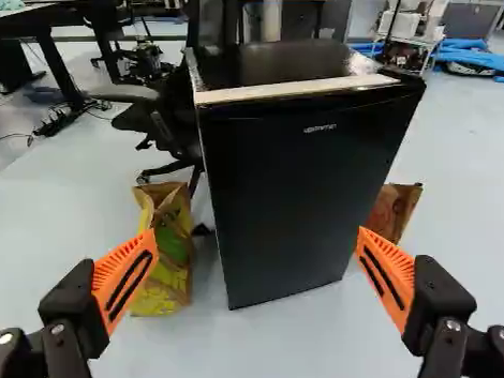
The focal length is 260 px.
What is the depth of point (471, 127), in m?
1.930
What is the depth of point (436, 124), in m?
1.971
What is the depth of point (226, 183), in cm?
53.5
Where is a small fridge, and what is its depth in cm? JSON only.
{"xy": [299, 150], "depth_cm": 52.5}
